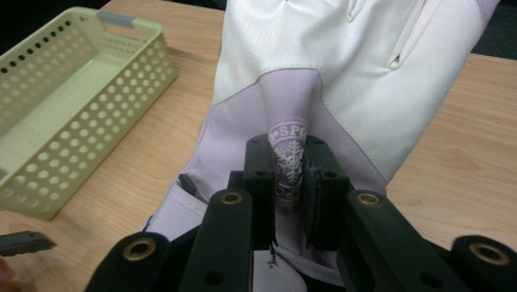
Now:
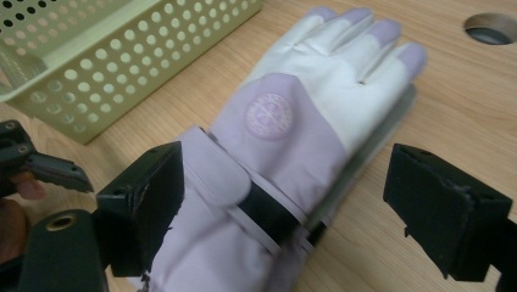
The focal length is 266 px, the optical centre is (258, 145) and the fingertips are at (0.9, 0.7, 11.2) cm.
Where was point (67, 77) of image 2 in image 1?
[29, 170]
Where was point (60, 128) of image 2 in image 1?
[25, 212]
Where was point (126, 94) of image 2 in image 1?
[79, 170]
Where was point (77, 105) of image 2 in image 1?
[39, 190]
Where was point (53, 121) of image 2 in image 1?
[19, 208]
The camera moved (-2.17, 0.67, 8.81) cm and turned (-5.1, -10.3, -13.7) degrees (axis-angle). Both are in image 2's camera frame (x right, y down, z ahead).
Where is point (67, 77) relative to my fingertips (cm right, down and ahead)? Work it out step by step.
Match in image 1: (29, 170)
Lens distortion: small
Without the rotation = (29, 170) rotated by (5.1, 10.3, 13.7) degrees = (104, 102)
Shift in x = 104 - 67 = 37 px
Pixels from centre = 104 - 258 = -154 px
Depth = (focal length * move right - pixels from centre * move ahead) / shift = (266 * (-2.17) - (-154) * 8.81) / 37 = (-577.22 - (-1356.74)) / 37 = 779.52 / 37 = 21.1 cm
Right of the camera = (x - centre x) * depth / focal length = (67 - 258) * 21.1 / 266 = -15.2 cm
Down from the camera = (y - centre y) * depth / focal length = (77 - 145) * 21.1 / 266 = -5.4 cm
From the fingertips = (right, down, depth) - fingertips = (-15.2, -5.4, 21.1) - (0.9, 0.7, 11.2) = (-16.1, -6.1, 9.9) cm
Between the fingers? no
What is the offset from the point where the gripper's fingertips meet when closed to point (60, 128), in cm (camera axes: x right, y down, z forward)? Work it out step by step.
Match in image 1: (25, 212)
Lens distortion: small
Without the rotation = (25, 212) rotated by (5.1, 10.3, 13.7) degrees = (95, 137)
Shift in x = 95 - 60 = 35 px
Pixels from centre = 95 - 258 = -163 px
Depth = (focal length * move right - pixels from centre * move ahead) / shift = (266 * (-2.17) - (-163) * 8.81) / 35 = (-577.22 - (-1436.03)) / 35 = 858.81 / 35 = 24.5 cm
Right of the camera ≈ -18.4 cm
Down from the camera ≈ -1.6 cm
From the fingertips = (right, down, depth) - fingertips = (-18.4, -1.6, 24.5) - (0.9, 0.7, 11.2) = (-19.3, -2.3, 13.3) cm
Between the fingers? no
